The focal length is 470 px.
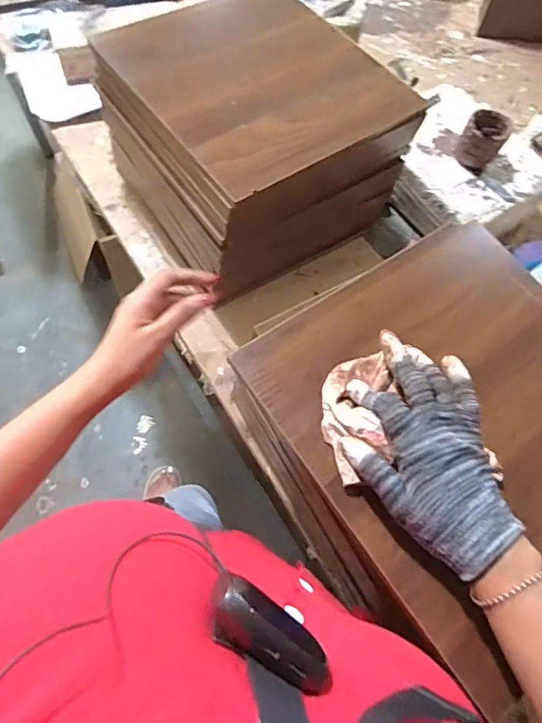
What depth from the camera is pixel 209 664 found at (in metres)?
0.219

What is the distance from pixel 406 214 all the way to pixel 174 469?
1013mm

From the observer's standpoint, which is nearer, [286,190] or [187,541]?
[187,541]

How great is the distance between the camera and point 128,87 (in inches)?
21.51

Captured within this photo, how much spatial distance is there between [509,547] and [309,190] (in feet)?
1.451

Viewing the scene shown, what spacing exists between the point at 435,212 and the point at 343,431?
0.484 meters

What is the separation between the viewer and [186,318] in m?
0.434

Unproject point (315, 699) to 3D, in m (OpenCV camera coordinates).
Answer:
(0.019, 0.153, 0.238)

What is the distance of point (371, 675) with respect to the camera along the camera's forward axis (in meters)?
0.269

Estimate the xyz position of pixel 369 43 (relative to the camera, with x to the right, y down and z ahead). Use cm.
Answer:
(20.8, -67.5, 94.9)

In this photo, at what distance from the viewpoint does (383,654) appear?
0.962ft

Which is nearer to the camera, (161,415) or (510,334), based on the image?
(510,334)

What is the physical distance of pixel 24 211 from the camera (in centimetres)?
170.9

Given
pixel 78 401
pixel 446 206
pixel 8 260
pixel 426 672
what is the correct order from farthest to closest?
pixel 8 260, pixel 446 206, pixel 78 401, pixel 426 672

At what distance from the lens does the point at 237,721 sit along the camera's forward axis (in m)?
0.205

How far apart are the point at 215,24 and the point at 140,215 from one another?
1.003ft

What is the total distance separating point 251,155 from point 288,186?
0.072 meters

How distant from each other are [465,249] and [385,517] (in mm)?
316

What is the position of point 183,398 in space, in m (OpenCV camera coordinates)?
(-0.281, 0.111, 1.509)

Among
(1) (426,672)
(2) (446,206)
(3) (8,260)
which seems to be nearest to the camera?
(1) (426,672)

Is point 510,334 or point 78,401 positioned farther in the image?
point 510,334

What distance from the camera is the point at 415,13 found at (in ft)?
3.404

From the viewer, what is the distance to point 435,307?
49.9 cm
